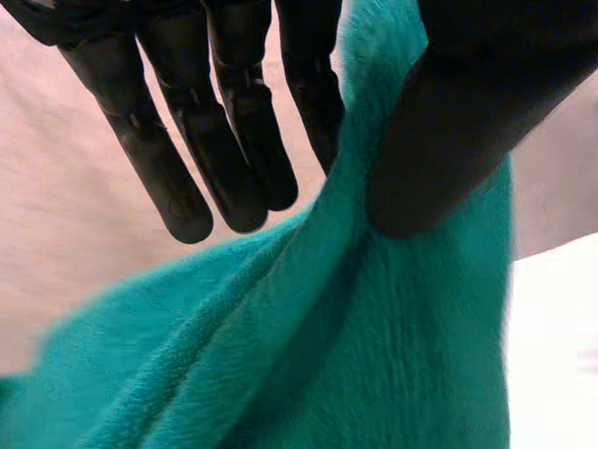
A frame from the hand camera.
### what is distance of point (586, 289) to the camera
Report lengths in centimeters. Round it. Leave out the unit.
53

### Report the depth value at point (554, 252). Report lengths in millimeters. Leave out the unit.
730

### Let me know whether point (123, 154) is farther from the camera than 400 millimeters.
Yes

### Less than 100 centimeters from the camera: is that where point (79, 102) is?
Yes

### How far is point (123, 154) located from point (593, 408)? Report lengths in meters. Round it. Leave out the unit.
0.70

